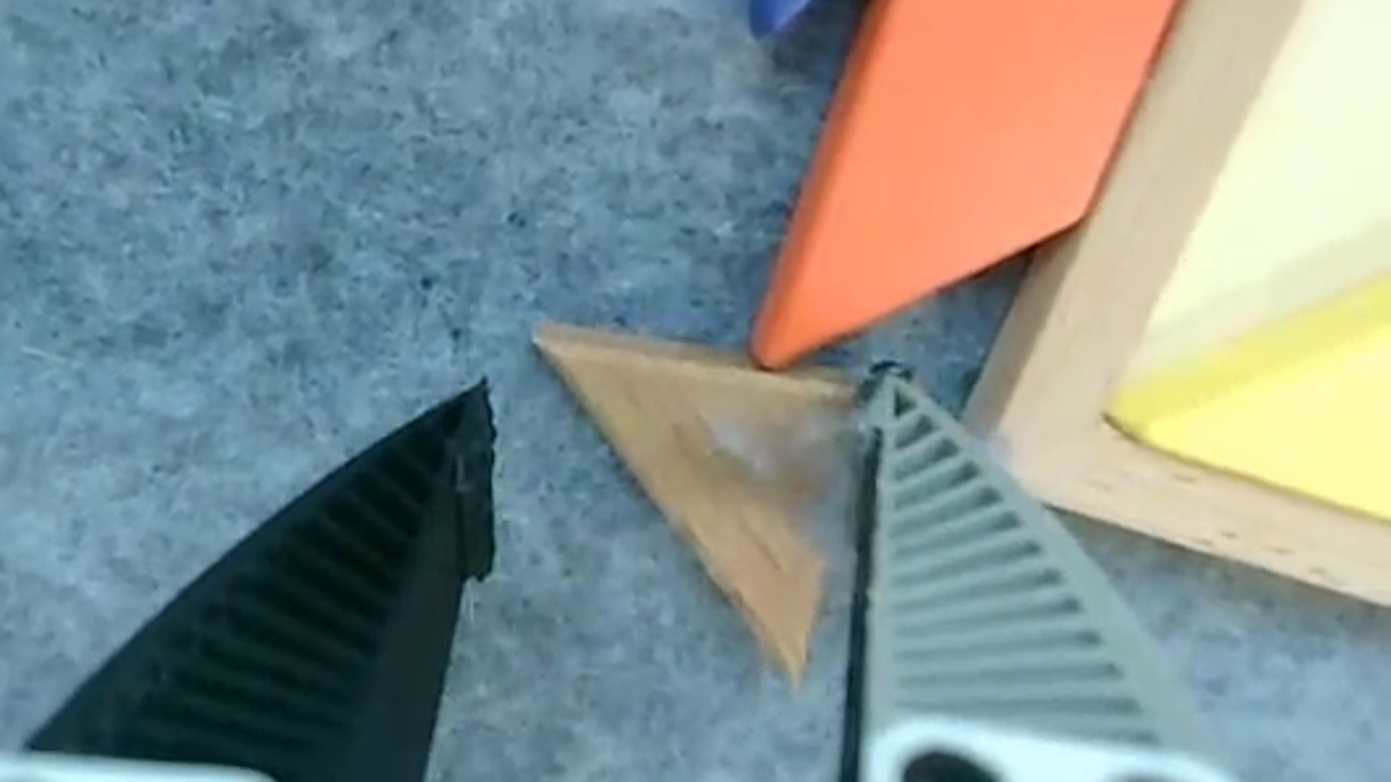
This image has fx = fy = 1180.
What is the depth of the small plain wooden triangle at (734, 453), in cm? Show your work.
Actual size ≈ 2.5 cm
Endpoints: (662, 508), (844, 372)
Size in the image = √((844 - 662)² + (508 - 372)²) = 227 px
Depth = focal length × actual size / size in the image = 1180 × 2.5 / 227 = 13.0 cm
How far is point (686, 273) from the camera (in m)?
0.123
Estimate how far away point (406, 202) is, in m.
0.121
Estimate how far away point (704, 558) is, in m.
0.131
